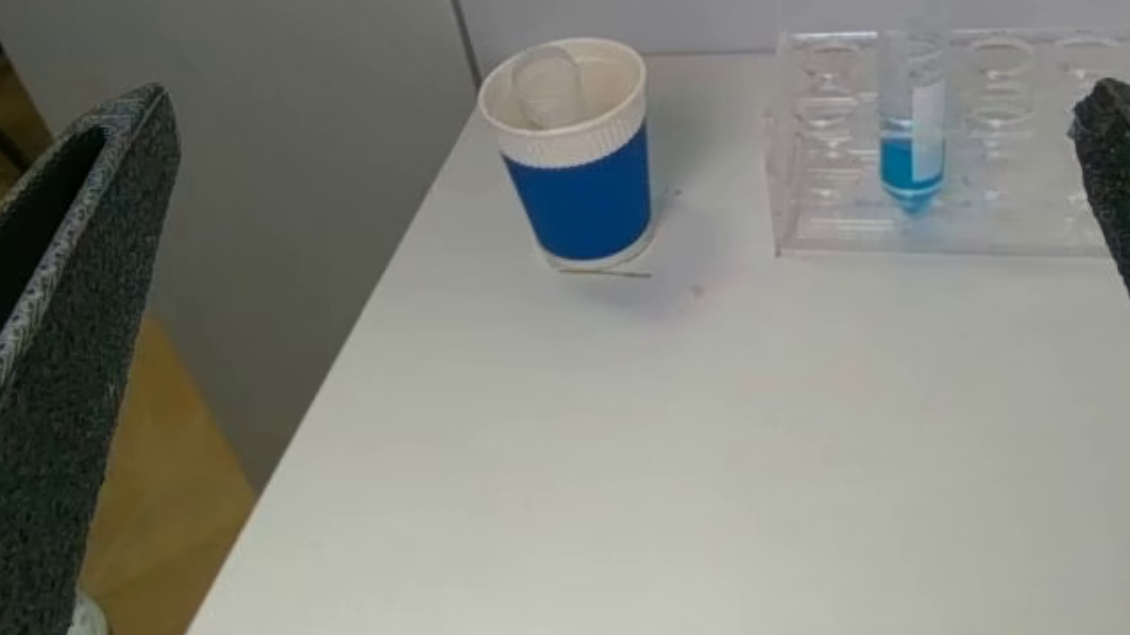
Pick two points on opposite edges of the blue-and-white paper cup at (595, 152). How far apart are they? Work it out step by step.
True span ≈ 6.6 cm
Edges: (503, 157), (646, 150)
Span in the image = √((646 − 503)² + (157 − 150)²) = 143 px
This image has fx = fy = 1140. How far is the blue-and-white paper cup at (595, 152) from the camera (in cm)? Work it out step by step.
Depth = focal length × true span / span in the image = 1140 × 6.6 / 143 = 52.6 cm
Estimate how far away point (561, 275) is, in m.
0.57
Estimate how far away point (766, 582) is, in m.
0.41
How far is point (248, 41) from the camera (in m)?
0.84
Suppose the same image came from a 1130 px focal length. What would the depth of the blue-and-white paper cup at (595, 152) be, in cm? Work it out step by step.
Depth = focal length × true span / span in the image = 1130 × 6.6 / 143 = 52.2 cm
